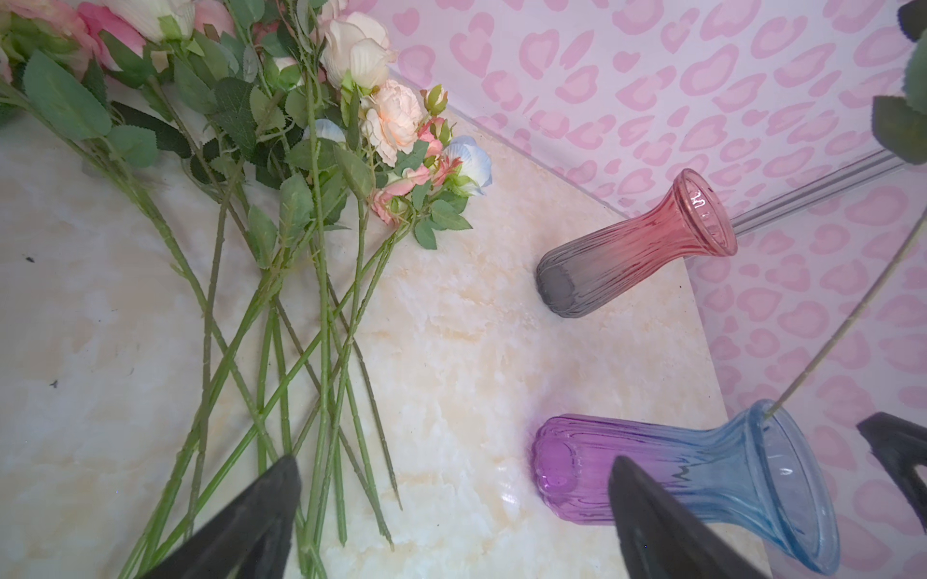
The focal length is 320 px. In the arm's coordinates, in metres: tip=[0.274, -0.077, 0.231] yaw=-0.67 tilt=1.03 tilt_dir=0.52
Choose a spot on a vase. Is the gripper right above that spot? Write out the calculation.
Vase: at (596, 266)
Spot straight below the gripper: (305, 466)
Offset right in the picture: about 0.295 m
Offset up in the picture: about 0.208 m
Picture right, in the arm's axes = (cos(yaw), sin(yaw)) = (cos(-0.67), sin(-0.67)) = (0.784, -0.621)
Picture up, in the arm's axes = (-sin(yaw), cos(yaw)) = (0.621, 0.784)
Move = offset right * picture right + offset up * picture up = 0.295 * (0.784, -0.621) + 0.208 * (0.621, 0.784) = (0.360, -0.020) m
Goal = tip + move = (0.274, -0.077) + (0.360, -0.020) = (0.634, -0.097) m
Length of the move = sqrt(0.360^2 + (-0.020)^2) = 0.361 m
Lined up (within 0.02 m)? 0.361 >= 0.02, so no
